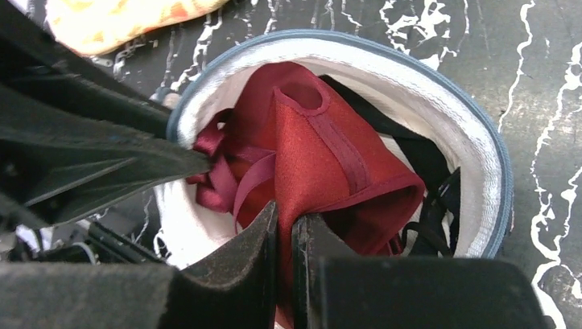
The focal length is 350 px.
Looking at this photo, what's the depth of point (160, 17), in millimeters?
357
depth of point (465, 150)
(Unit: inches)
5.4
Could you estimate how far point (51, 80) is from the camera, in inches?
5.6
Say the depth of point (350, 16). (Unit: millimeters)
276
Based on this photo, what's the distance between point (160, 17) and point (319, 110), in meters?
0.296
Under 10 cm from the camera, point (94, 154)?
No.
